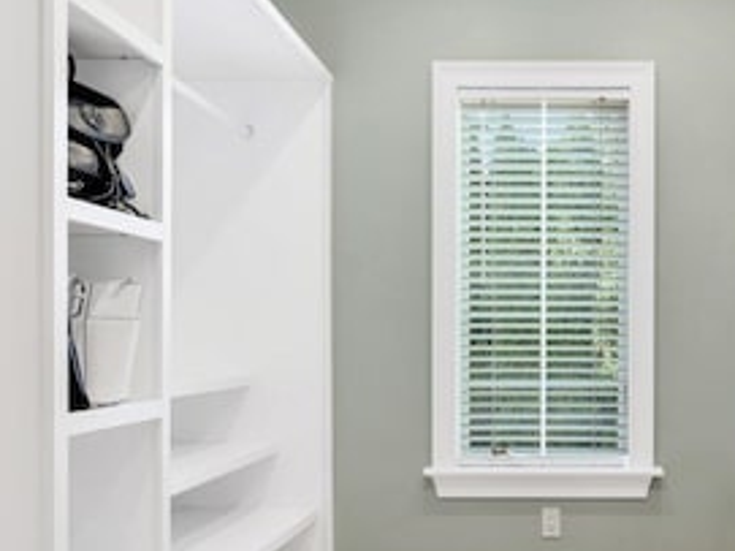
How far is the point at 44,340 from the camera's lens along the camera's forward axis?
5.85ft

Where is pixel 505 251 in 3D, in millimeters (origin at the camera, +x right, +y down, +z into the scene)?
(519, -91, 3593)

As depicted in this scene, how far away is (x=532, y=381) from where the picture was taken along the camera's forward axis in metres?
3.54

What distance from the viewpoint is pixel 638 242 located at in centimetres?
346

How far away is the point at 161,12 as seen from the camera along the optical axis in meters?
2.35

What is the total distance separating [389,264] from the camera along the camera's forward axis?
3654mm

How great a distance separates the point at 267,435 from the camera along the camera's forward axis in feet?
11.9

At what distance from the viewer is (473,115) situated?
3672mm

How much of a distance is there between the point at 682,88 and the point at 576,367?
43.7 inches

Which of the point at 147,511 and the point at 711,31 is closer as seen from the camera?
the point at 147,511

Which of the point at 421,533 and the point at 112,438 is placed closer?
the point at 112,438

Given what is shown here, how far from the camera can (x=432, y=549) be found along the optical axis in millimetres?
3529

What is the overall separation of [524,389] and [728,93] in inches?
52.5

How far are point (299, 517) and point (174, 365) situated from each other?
76 centimetres

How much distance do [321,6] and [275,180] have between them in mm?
673

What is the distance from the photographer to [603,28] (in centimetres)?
357

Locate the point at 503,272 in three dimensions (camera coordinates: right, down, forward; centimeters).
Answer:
(51, -1, 359)

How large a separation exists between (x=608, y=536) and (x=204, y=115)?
7.02 feet

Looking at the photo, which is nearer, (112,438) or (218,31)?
(112,438)

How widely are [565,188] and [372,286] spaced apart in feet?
2.64

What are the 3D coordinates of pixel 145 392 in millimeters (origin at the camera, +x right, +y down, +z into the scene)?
(-476, 262, 2242)
